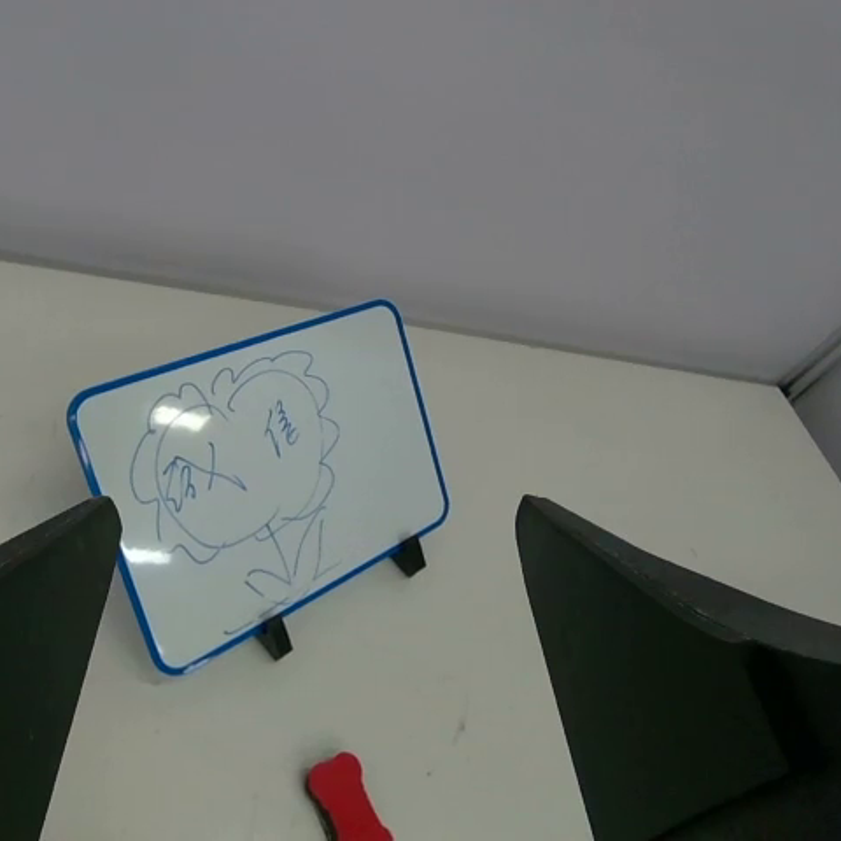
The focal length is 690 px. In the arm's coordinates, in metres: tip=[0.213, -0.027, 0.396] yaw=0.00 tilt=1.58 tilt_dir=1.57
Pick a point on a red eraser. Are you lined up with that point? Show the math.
Red eraser: at (347, 798)
Spot straight below the gripper: (175, 837)
Error right in the image ≈ 0.114 m
Error up in the image ≈ 0.027 m
Image right, in the arm's axes = (cos(yaw), sin(yaw)) = (cos(0.00), sin(0.00)) = (1.000, 0.000)
Image up, in the arm's axes = (-sin(yaw), cos(yaw)) = (0.000, 1.000)
Move = error right × image right + error up × image up = 0.114 × (1.000, 0.000) + 0.027 × (0.000, 1.000) = (0.114, 0.027) m
New position = tip + move = (0.213, -0.027) + (0.114, 0.027) = (0.327, 0.000) m
Length of the move = √(0.114² + 0.027²) = 0.117 m
Lined up (within 0.02 m)? 0.117 ≥ 0.02, so no
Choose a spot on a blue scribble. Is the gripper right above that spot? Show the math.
Blue scribble: at (228, 491)
Spot straight below the gripper: (175, 837)
Error right in the image ≈ 0.004 m
Error up in the image ≈ 0.211 m
Image right, in the arm's axes = (cos(yaw), sin(yaw)) = (cos(0.00), sin(0.00)) = (1.000, 0.000)
Image up, in the arm's axes = (-sin(yaw), cos(yaw)) = (0.000, 1.000)
Move = error right × image right + error up × image up = 0.004 × (1.000, 0.000) + 0.211 × (0.000, 1.000) = (0.004, 0.211) m
New position = tip + move = (0.213, -0.027) + (0.004, 0.211) = (0.217, 0.184) m
Length of the move = √(0.004² + 0.211²) = 0.211 m
Lined up (within 0.02 m)? 0.211 ≥ 0.02, so no
